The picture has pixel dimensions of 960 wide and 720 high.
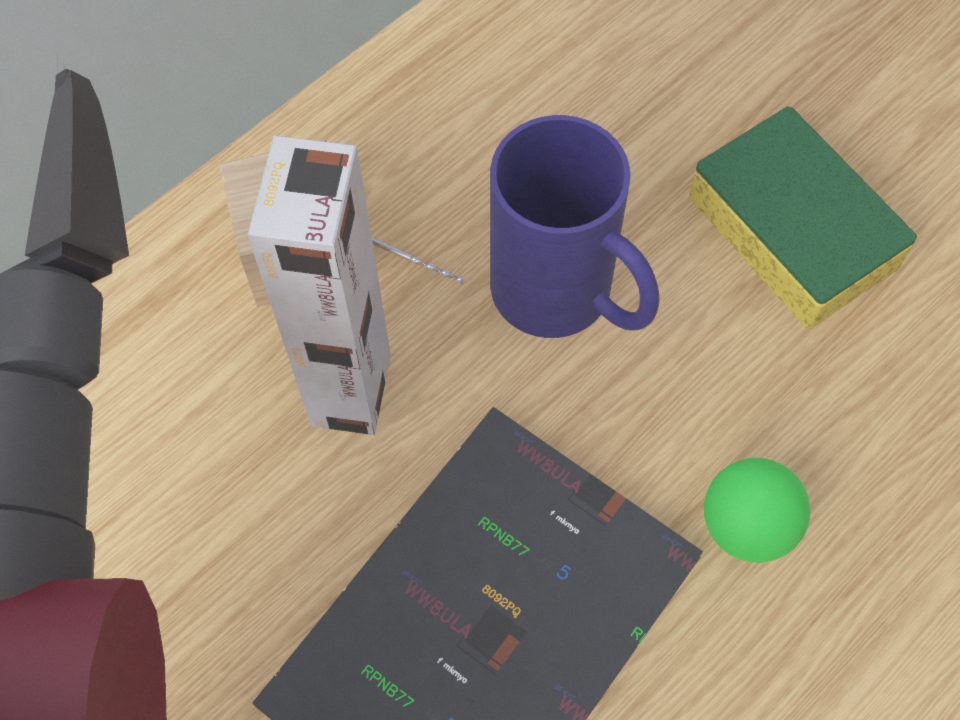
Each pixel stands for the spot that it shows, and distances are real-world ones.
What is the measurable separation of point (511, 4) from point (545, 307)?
0.239 metres

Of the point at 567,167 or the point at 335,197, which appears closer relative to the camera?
the point at 335,197

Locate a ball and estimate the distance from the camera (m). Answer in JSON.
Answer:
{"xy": [757, 510], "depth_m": 0.630}

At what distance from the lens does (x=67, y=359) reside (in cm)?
46.6

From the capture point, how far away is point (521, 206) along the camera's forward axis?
2.346 feet

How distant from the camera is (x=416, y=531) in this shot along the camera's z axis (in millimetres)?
667

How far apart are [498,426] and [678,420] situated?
3.89 inches

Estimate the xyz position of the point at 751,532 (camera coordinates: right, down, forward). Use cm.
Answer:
(13.2, 8.4, 63.1)

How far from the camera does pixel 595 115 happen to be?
2.591 ft

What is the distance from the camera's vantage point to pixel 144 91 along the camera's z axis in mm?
1252

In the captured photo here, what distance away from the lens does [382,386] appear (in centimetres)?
70.5

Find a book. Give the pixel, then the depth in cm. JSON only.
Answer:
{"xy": [490, 596], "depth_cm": 65.3}

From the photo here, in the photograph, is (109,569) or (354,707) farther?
(109,569)

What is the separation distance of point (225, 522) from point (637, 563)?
0.216 meters

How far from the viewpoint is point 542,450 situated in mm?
686

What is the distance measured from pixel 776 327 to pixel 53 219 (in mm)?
411

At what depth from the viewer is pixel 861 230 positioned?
2.338 feet

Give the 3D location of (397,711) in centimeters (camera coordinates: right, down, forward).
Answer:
(-4.0, 17.0, 62.9)

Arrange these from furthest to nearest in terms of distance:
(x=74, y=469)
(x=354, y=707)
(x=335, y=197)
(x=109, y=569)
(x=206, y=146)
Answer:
(x=206, y=146), (x=109, y=569), (x=354, y=707), (x=335, y=197), (x=74, y=469)
